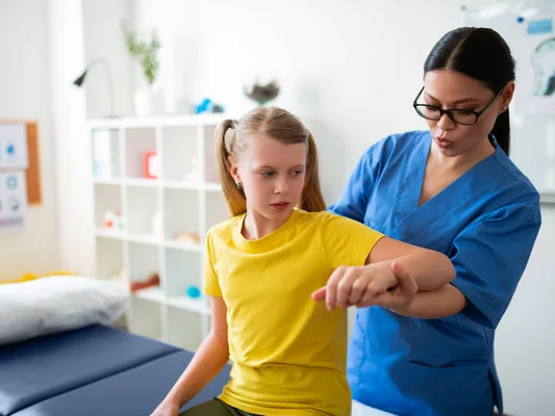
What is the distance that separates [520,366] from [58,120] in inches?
115

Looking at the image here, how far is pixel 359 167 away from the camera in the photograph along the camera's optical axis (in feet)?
4.46

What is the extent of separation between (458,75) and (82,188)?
2902 mm

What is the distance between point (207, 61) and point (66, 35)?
0.99 meters

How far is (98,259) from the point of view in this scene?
10.9 feet

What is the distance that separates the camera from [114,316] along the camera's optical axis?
213 centimetres

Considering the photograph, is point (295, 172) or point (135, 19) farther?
point (135, 19)

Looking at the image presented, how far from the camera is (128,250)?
313cm

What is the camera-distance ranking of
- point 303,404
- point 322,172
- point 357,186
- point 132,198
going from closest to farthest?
point 303,404, point 357,186, point 322,172, point 132,198

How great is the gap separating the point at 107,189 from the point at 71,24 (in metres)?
1.01

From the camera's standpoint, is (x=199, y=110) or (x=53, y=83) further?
(x=53, y=83)

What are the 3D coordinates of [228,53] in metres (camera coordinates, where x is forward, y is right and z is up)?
(2.97, -0.26, 0.81)

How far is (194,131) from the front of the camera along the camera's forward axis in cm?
308

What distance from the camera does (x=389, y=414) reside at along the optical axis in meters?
1.28

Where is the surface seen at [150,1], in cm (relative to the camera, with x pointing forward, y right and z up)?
(333, -75, 122)

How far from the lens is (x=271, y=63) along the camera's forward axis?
2777mm

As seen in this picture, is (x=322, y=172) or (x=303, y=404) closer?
(x=303, y=404)

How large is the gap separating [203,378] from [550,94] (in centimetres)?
157

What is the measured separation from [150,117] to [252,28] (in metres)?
0.72

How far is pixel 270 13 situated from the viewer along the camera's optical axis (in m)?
2.76

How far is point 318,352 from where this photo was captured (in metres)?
1.08

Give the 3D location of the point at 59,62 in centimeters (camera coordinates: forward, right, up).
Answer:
(348, -135, 90)

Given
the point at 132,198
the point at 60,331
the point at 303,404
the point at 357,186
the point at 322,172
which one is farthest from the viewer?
the point at 132,198
